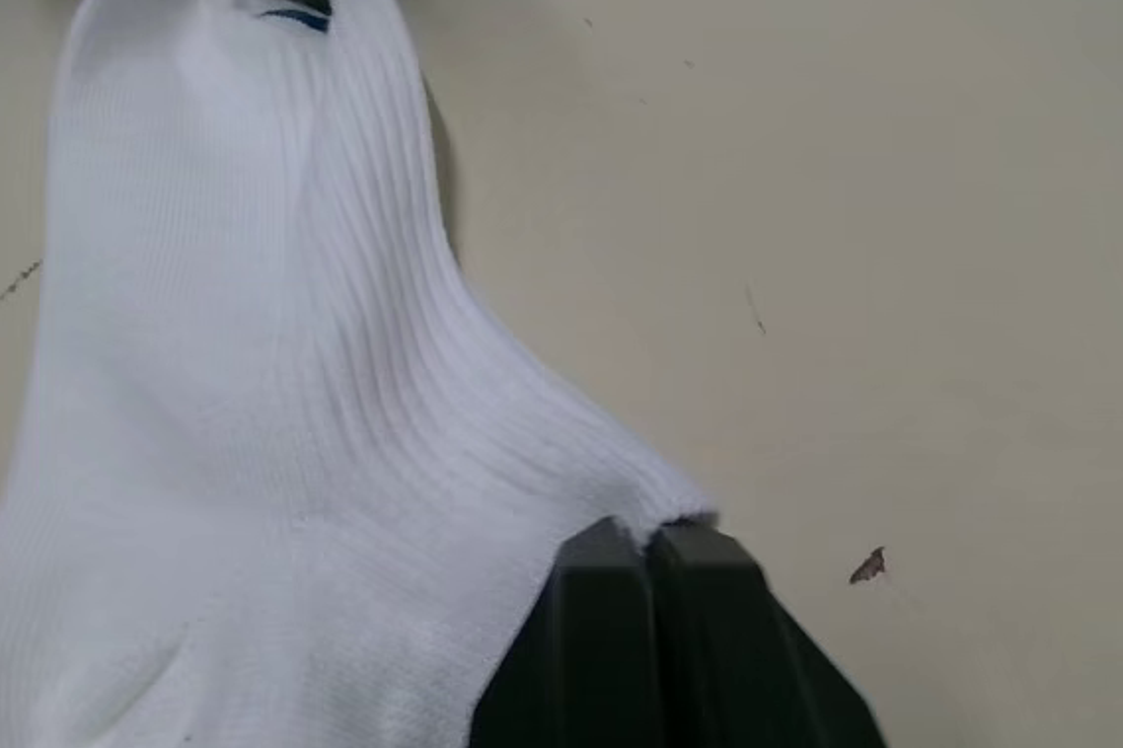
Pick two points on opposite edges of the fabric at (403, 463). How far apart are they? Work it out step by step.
Physical span ~ 9.7 cm
Endpoints: (14, 463), (662, 463)
Span in the image = 662 - 14 = 648 px
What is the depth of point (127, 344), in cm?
12.3
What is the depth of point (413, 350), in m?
0.115
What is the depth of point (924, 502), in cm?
11.0
